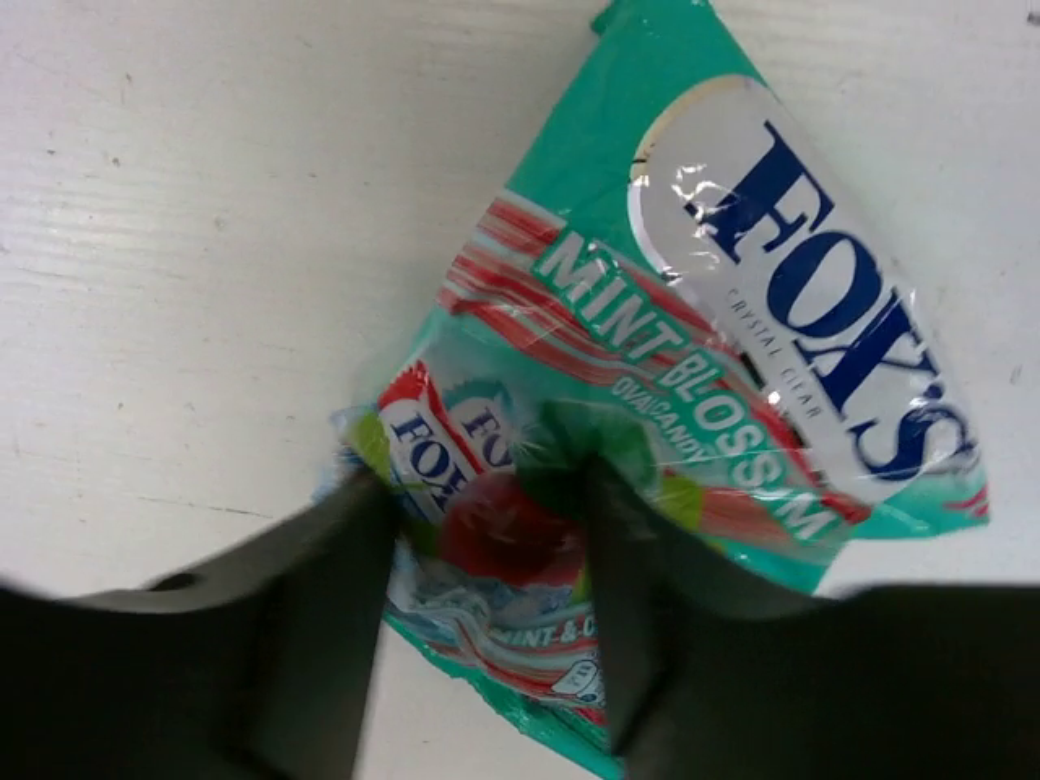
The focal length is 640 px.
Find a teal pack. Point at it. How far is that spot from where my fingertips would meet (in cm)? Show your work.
Where the fingertips would meet: pixel (493, 470), depth ≈ 14.9 cm
Teal pack: pixel (676, 304), depth ≈ 11.1 cm
Ahead = object depth - fingertip depth = 11.1 - 14.9 = -3.8 cm
Right of the fingertips ≈ 3.4 cm
Down from the fingertips ≈ -3.3 cm
Straight-line distance = sqrt(ahead^2 + right^2 + down^2) = sqrt((-3.8)^2 + 3.4^2 + (-3.3)^2) = 6.1 cm
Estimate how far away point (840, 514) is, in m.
0.127
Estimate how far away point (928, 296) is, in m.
0.136
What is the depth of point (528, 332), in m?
0.115
